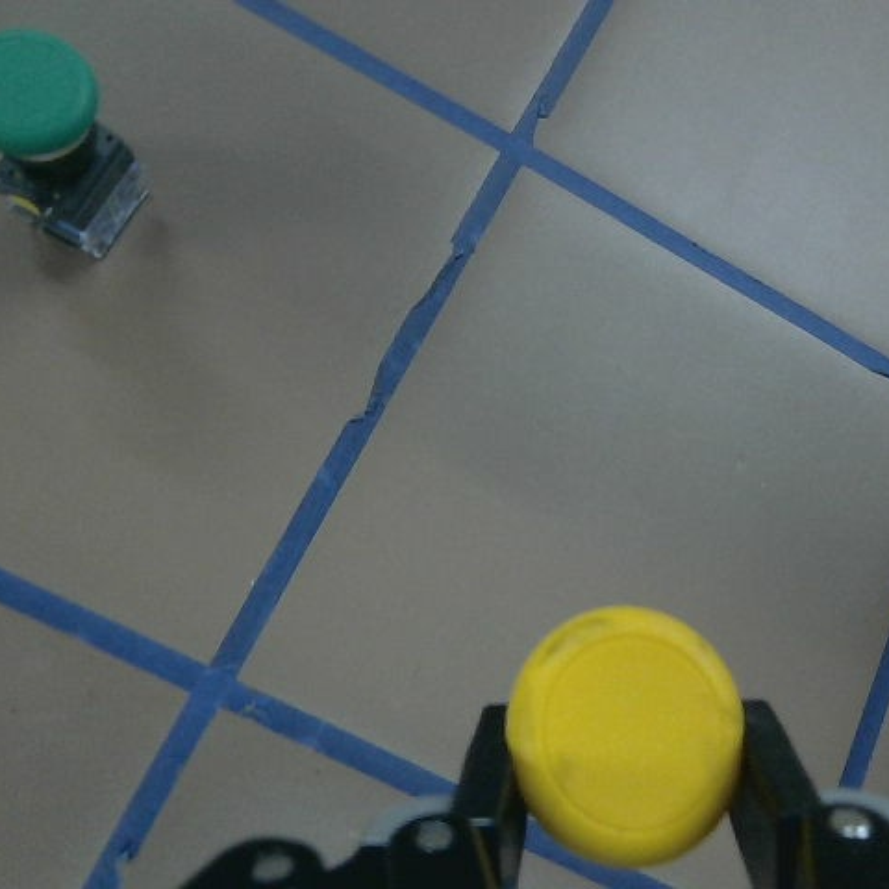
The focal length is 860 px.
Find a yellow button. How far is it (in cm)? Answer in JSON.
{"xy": [625, 708], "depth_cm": 14.3}
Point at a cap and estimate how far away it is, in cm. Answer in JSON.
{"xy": [28, 87], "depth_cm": 23.5}
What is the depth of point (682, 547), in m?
0.35
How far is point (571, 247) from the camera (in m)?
0.36
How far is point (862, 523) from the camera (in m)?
0.38
